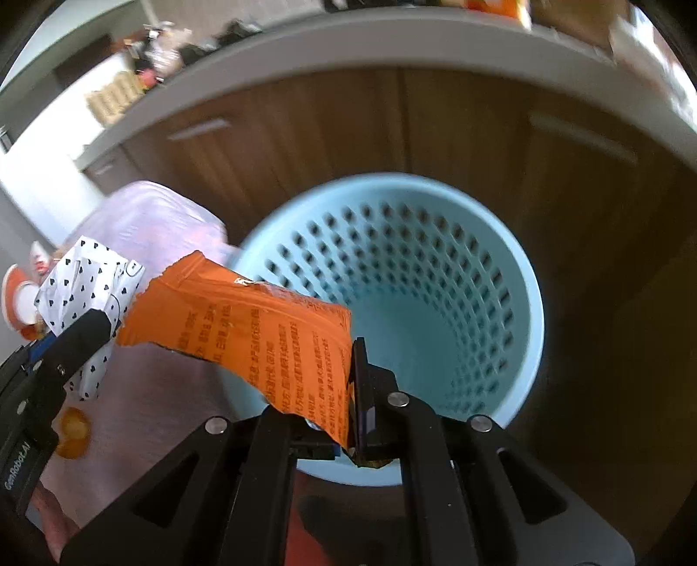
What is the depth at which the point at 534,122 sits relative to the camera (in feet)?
0.58

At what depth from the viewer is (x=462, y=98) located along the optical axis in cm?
19.3

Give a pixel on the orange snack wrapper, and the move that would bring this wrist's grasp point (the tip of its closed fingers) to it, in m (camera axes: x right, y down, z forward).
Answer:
(261,335), offset (-0.029, -0.020, -0.047)

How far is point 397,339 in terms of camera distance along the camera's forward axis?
38.7 centimetres

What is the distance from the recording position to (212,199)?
47.4 cm

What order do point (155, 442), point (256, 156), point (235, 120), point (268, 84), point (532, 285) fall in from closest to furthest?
1. point (155, 442)
2. point (532, 285)
3. point (268, 84)
4. point (235, 120)
5. point (256, 156)

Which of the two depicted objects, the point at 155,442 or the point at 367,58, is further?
the point at 367,58

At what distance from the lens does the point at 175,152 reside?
36.7 cm

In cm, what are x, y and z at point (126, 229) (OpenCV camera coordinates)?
(-26.9, -6.5, 23.9)

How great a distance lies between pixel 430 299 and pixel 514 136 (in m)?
0.25

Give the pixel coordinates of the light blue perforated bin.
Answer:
[435,314]

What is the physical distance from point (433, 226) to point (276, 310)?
22.3cm

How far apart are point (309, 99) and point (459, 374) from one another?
0.37 meters

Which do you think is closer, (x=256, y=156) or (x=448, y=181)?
(x=448, y=181)

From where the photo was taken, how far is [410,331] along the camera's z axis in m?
0.39

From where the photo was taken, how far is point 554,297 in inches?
14.99

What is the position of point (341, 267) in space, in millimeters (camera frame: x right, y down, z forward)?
(-8, -21, 347)

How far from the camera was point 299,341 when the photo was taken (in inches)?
3.53

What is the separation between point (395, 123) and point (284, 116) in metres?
0.13
